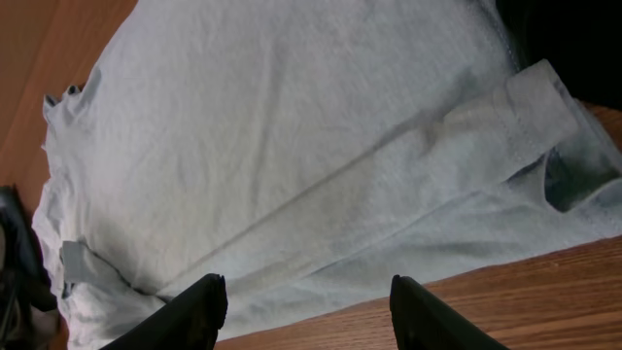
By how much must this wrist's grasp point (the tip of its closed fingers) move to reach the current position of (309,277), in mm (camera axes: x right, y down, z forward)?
(1, 41, 136)

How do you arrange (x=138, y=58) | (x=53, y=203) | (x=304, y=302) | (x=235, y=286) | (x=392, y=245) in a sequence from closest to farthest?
(x=392, y=245), (x=304, y=302), (x=235, y=286), (x=138, y=58), (x=53, y=203)

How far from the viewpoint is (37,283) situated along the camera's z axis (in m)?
0.534

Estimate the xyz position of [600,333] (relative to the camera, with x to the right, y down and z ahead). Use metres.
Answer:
(0.138, 0.075, 0.148)

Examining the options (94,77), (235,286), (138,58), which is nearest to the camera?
(235,286)

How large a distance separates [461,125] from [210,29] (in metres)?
0.213

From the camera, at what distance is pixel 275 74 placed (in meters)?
0.229

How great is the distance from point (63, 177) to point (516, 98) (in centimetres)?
52.0

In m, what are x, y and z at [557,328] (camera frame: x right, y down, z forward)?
(0.125, 0.077, 0.156)

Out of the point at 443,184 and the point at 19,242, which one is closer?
the point at 443,184

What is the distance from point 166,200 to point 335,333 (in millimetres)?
207

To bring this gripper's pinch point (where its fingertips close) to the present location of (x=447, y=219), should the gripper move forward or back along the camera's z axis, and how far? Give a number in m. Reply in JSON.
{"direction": "forward", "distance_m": 0.079}

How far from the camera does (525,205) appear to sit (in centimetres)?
14.6

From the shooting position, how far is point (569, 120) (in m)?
0.116

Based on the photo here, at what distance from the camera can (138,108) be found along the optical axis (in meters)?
0.328

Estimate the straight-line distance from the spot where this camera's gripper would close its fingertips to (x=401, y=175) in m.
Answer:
0.111

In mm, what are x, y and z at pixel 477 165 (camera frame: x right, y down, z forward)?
(75, -4, 138)

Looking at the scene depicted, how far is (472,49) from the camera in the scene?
161 mm

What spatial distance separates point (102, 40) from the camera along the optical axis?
1.162 feet

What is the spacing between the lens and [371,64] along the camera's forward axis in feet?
0.626

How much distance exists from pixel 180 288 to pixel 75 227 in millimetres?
239

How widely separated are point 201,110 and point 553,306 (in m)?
0.276

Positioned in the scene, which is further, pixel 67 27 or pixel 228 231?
pixel 67 27

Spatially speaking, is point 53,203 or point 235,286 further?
point 53,203

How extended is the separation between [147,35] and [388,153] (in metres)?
0.265

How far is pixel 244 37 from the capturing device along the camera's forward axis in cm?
24.1

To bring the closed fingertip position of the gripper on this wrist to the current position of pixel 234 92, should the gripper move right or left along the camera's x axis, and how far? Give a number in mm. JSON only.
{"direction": "left", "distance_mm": 59}
